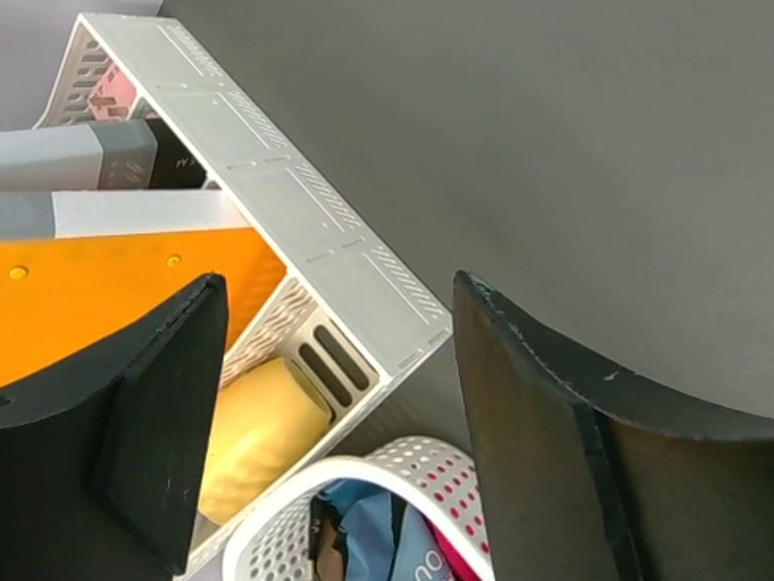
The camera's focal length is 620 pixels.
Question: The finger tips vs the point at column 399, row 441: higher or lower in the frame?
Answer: In the frame, the finger tips appear higher than the point at column 399, row 441.

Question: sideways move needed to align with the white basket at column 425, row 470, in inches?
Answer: Roughly 2.1 in to the right for the white basket at column 425, row 470.

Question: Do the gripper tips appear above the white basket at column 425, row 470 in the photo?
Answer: Yes.

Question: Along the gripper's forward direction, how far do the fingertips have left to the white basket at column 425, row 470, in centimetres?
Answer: Something like 3.8 cm.

